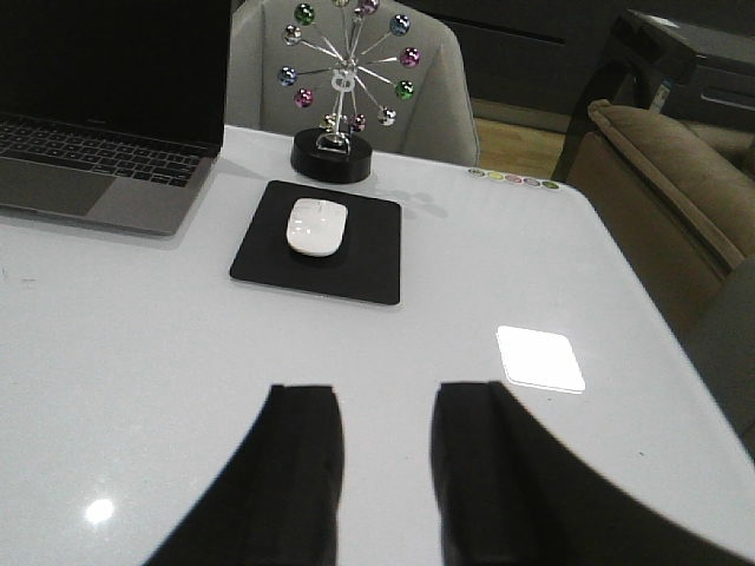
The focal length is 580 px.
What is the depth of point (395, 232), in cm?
66.2
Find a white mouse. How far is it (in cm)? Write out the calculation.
Position in the image: (315, 221)
Edges: (288, 221), (342, 233)
Size in the image = √((342 - 288)² + (233 - 221)²) = 55 px
Physical size ≈ 5.7 cm
Distance = focal length × physical size / size in the image = 580 × 5.7 / 55 = 60.1 cm
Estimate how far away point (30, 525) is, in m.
0.329
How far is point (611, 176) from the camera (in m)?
1.481
